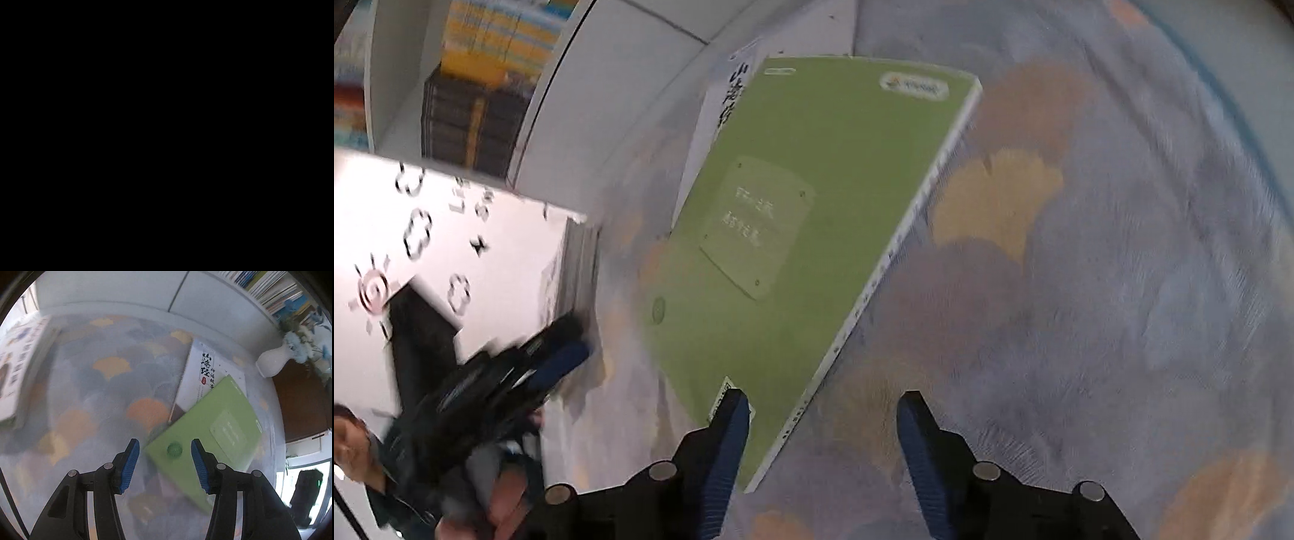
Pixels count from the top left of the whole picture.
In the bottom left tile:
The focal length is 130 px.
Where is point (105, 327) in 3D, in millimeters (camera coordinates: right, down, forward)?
(-100, -138, 165)

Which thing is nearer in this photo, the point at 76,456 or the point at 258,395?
the point at 76,456

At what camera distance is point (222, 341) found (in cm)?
27.9

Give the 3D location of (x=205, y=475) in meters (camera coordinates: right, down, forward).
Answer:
(0.027, 0.045, 0.075)

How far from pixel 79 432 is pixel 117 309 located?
0.828ft

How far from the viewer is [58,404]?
10.5cm

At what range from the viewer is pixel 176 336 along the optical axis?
0.694ft

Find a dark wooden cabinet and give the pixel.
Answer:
(301,403)

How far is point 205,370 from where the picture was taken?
19.9 centimetres

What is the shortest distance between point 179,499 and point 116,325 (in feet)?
0.907

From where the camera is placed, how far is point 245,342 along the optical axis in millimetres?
327

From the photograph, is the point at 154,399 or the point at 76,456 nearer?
the point at 76,456

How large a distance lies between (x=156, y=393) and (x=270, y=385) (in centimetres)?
41.3

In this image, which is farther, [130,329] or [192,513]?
[130,329]

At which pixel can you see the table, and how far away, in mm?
[87, 387], 125 mm

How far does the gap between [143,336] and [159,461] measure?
0.185 m

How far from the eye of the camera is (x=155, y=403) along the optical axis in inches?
5.89

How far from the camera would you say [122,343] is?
0.163m

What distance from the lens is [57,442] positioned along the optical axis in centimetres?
9.4
